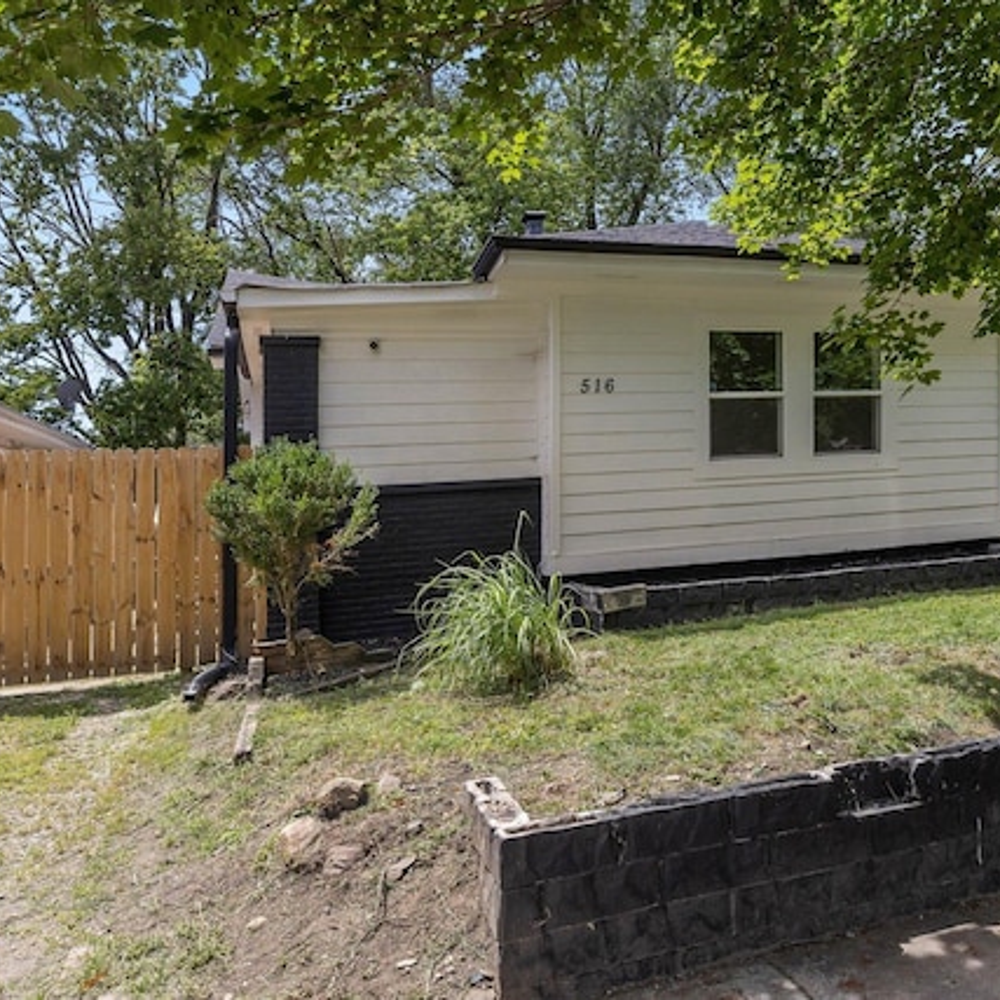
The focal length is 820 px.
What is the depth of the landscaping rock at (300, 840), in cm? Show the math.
Opposite edges: (299, 817), (299, 863)
Physical span ≈ 17.7 cm
Apparent span = 863 - 817 = 46 px
Distance from the camera = focal length · physical span / apparent span = 820 · 17.7 / 46 = 315.5 cm
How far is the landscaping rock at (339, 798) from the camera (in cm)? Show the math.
Opposite edges: (315, 806), (368, 784)
Physical span ≈ 23.5 cm
Apparent span = √((368 - 315)² + (806 - 784)²) = 57 px
Distance from the camera = focal length · physical span / apparent span = 820 · 23.5 / 57 = 338.1 cm
